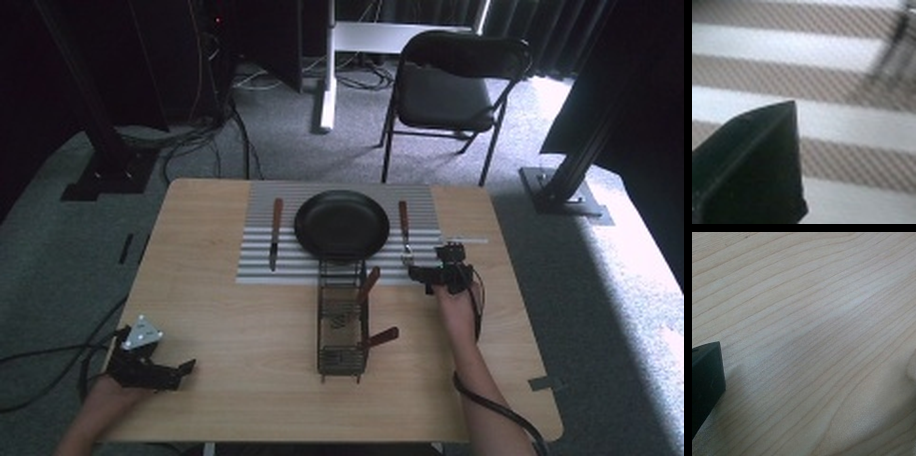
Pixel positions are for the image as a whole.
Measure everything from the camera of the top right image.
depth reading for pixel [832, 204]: 13.8 cm
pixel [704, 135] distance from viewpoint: 16.6 cm
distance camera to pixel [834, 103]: 15.0 cm
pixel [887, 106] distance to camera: 14.2 cm
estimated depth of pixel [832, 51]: 15.8 cm
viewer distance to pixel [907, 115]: 13.9 cm
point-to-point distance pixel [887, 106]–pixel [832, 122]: 1.7 cm
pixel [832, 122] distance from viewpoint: 14.8 cm
